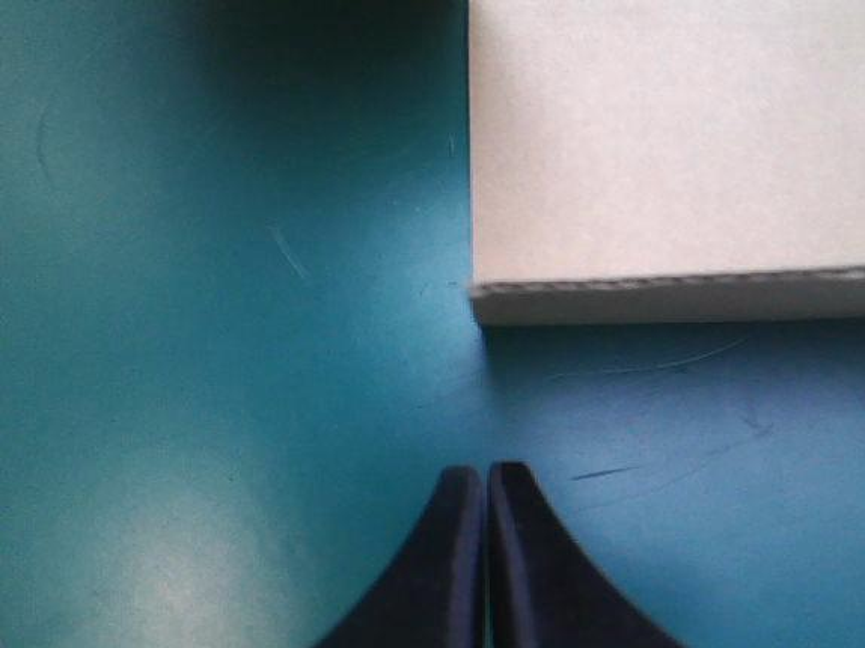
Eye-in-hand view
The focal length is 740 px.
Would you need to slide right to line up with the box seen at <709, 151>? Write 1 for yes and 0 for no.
1
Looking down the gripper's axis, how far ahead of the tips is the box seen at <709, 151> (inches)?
3.4 in
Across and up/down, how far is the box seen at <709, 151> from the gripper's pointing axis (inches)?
right 2.2 in, up 1.8 in
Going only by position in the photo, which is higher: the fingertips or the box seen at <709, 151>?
the box seen at <709, 151>
